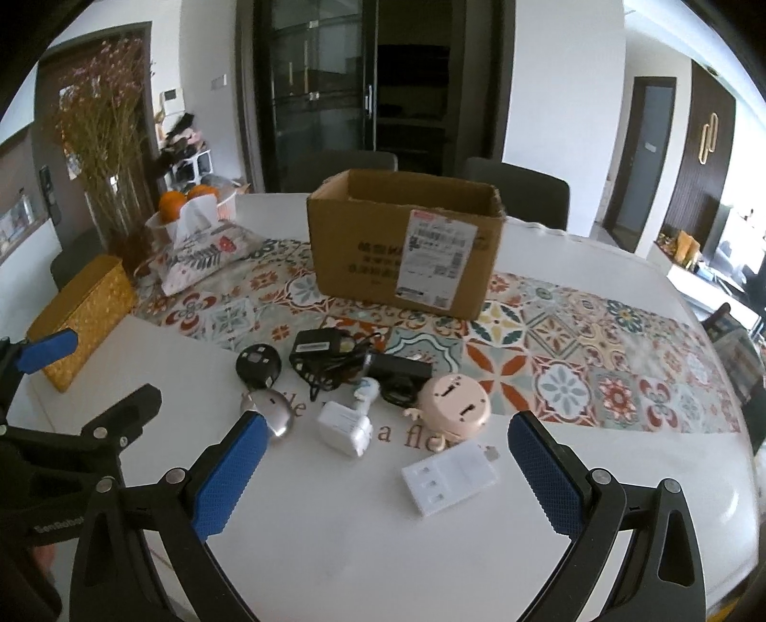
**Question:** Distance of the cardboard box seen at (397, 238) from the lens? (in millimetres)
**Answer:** around 328 millimetres

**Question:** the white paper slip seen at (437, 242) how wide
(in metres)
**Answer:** around 0.075 metres

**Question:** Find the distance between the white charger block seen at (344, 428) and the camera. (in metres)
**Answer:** around 0.232 metres

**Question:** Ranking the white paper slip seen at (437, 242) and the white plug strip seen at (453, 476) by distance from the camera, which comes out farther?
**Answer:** the white paper slip

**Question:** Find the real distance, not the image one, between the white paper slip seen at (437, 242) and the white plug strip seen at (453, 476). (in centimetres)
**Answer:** around 24.2 centimetres

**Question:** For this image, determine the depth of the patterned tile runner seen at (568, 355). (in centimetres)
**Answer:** around 35.2 centimetres

